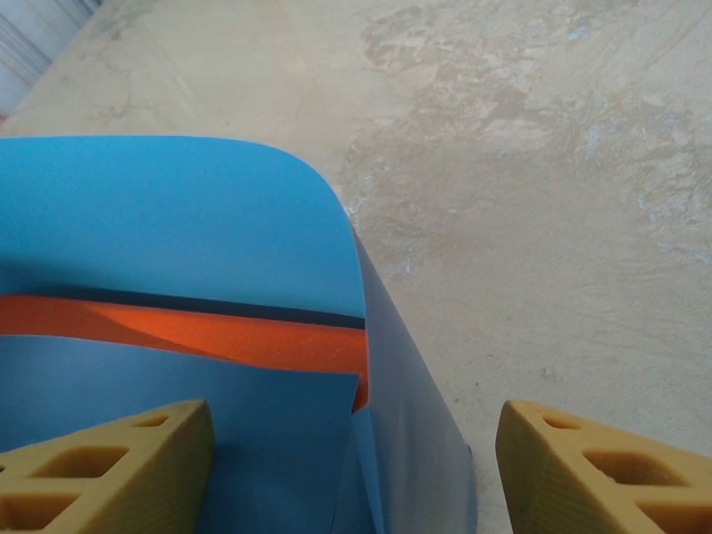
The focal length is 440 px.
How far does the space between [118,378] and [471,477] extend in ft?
0.515

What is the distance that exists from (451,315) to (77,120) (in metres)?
0.476

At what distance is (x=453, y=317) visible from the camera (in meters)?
0.247

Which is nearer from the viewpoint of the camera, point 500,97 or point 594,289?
point 594,289

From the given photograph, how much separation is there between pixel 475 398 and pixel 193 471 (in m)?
0.170

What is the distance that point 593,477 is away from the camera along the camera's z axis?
0.205 feet

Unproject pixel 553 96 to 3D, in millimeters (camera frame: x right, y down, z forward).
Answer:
(136, -115, 297)

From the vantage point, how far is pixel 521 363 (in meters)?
0.225

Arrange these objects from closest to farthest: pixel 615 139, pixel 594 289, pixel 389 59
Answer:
pixel 594 289 < pixel 615 139 < pixel 389 59

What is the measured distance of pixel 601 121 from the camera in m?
0.276

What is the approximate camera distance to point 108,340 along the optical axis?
0.386 ft

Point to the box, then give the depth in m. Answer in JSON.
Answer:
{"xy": [224, 333], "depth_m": 0.111}

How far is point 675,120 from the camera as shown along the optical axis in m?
0.260

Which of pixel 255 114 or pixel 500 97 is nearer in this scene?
pixel 500 97

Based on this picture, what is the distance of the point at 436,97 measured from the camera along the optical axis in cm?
33.0

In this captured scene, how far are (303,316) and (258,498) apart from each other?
43 millimetres

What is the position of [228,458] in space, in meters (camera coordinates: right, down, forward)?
(-0.026, 0.041, 0.092)

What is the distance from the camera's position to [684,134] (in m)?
0.254

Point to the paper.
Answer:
[168,210]
